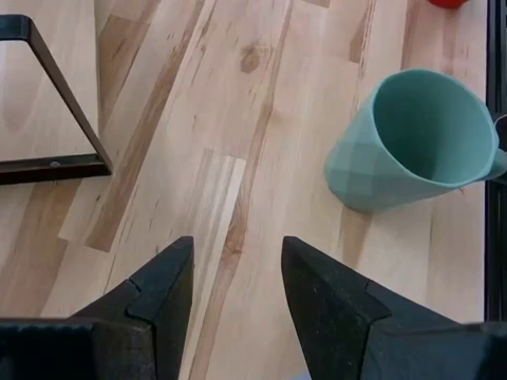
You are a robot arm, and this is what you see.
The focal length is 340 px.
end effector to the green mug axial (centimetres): 18.9
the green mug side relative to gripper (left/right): right
